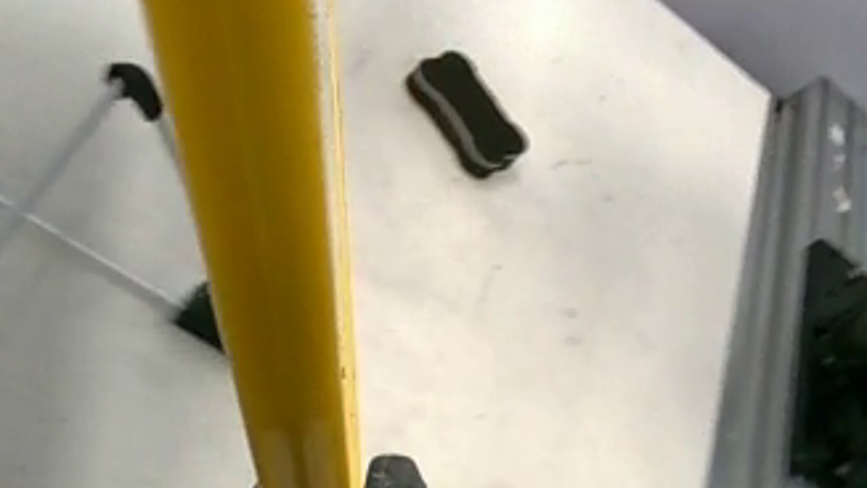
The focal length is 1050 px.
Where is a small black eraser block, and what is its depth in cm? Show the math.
Position in the image: (446, 86)
Opposite edges: (426, 58), (505, 168)
Apparent size = √((505 − 426)² + (168 − 58)²) = 135 px
Actual size ≈ 7.4 cm
Distance = focal length × actual size / apparent size = 1050 × 7.4 / 135 = 57.6 cm
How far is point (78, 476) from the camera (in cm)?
37.4
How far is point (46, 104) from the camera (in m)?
0.441
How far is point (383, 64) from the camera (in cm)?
56.6
